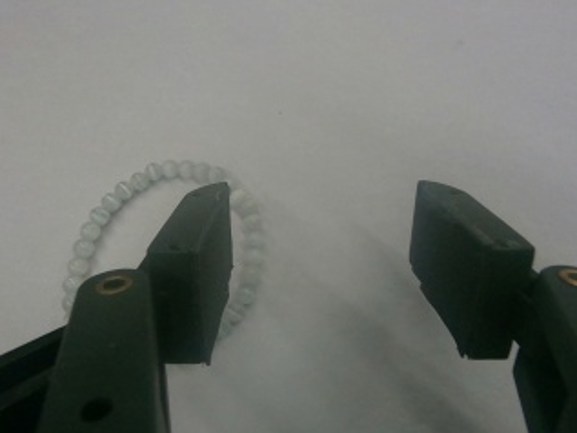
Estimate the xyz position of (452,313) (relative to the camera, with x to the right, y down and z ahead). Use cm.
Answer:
(3.4, 2.0, 8.1)

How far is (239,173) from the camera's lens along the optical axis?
0.141 metres

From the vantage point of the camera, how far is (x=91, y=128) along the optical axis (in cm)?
15.6

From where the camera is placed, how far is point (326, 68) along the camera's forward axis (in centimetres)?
16.5

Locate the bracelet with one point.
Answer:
[106,217]

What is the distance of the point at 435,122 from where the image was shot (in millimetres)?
148

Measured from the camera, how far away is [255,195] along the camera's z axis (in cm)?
13.6

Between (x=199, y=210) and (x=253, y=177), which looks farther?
(x=253, y=177)

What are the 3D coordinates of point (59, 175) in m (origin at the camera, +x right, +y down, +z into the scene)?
(-0.084, -0.015, 0.146)

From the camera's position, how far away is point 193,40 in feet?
0.588

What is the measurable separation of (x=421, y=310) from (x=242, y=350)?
0.172ft

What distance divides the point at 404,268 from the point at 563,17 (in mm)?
146

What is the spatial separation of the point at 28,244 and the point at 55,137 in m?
0.047

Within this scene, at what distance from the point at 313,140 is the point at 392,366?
0.082 m

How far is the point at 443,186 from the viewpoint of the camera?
0.311 feet

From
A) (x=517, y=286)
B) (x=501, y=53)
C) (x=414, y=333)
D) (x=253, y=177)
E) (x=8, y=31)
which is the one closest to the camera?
(x=517, y=286)

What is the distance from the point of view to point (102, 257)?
0.419 feet

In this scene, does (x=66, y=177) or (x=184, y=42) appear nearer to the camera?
(x=66, y=177)
